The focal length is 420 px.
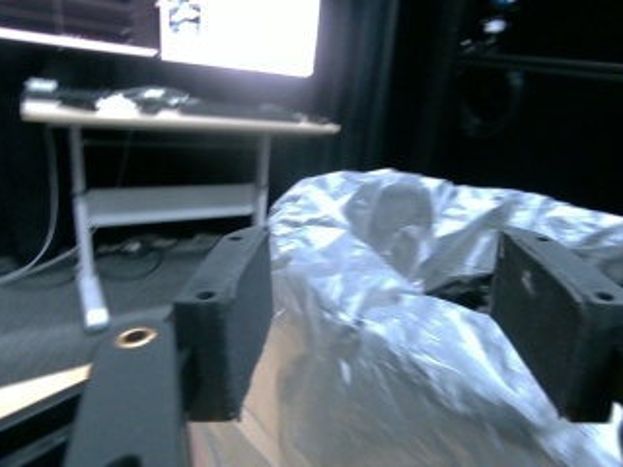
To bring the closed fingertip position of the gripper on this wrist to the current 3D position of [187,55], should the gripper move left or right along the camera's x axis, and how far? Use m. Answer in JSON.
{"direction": "left", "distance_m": 0.491}

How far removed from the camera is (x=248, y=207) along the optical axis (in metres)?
2.03

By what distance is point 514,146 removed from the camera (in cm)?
127.6

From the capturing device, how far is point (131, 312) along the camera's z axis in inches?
64.06

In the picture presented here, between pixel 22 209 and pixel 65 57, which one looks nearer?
pixel 65 57

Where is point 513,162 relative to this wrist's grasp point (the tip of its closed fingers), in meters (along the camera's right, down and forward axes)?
(0.616, -0.231, 1.172)

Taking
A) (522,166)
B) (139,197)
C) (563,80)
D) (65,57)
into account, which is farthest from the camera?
(139,197)

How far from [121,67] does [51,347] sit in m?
1.10

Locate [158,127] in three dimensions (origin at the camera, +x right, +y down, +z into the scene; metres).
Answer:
(-0.465, -0.325, 1.329)

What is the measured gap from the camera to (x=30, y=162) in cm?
172.3

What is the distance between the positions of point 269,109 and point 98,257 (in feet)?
3.36

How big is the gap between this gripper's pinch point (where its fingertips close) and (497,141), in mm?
1386

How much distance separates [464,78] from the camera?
1405mm

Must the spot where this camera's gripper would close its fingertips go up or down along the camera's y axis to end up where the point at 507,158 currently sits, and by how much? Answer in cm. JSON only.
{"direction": "up", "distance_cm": 24.6}

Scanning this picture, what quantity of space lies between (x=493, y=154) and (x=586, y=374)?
4.665 ft

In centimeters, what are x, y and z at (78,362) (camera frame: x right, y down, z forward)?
(-71.8, 40.2, 135.6)

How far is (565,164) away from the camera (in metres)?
1.13

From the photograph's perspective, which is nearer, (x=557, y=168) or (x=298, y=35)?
(x=557, y=168)

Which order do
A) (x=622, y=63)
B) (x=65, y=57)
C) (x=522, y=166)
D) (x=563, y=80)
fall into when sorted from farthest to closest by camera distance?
(x=65, y=57) > (x=522, y=166) > (x=563, y=80) > (x=622, y=63)

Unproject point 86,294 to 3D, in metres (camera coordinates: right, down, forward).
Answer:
(-0.838, 0.230, 1.638)

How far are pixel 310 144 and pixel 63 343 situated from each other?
1222mm

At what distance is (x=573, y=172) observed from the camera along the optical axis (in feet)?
3.66

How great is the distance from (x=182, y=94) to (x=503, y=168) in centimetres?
125.8

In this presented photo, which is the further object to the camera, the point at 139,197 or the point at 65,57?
the point at 139,197

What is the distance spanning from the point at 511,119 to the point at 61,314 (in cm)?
167.1

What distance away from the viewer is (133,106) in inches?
54.95

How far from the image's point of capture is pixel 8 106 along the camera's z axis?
1641mm
